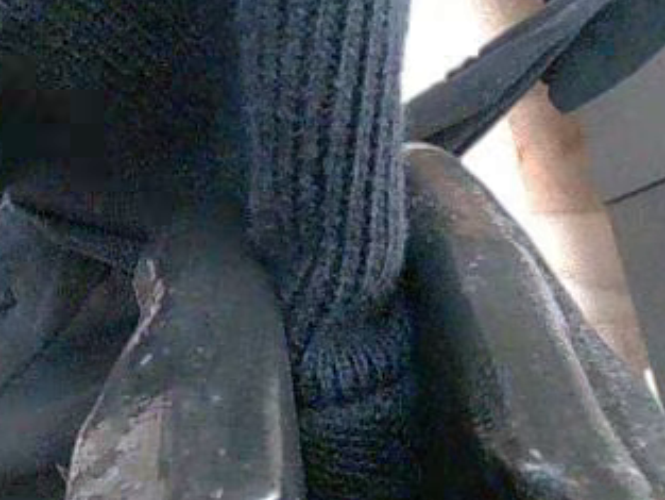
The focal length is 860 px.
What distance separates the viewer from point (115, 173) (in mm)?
108

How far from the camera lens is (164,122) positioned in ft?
0.321

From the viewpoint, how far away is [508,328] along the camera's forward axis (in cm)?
6.5

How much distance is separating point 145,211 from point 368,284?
0.157 ft

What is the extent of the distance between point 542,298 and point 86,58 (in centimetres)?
5.6

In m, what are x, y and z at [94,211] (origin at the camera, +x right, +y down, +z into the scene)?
(-0.032, -0.005, 0.114)

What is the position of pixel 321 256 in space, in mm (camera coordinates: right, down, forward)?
(-1, 1, 71)

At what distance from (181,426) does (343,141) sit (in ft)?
0.083

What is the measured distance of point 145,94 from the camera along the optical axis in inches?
3.79

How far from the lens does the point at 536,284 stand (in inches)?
2.76

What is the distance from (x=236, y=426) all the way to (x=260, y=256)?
2.0 cm

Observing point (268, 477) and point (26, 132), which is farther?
point (26, 132)

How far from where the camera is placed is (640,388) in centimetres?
6.6

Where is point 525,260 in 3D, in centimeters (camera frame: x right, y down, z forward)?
(1.5, 0.1, 7.2)

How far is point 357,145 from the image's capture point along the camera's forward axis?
0.068 m

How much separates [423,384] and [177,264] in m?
0.023

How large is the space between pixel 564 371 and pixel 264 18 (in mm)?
35

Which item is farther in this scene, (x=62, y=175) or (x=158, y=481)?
(x=62, y=175)

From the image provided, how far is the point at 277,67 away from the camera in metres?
0.068

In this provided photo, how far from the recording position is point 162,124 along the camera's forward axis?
0.322 ft

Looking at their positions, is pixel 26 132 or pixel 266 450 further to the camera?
pixel 26 132
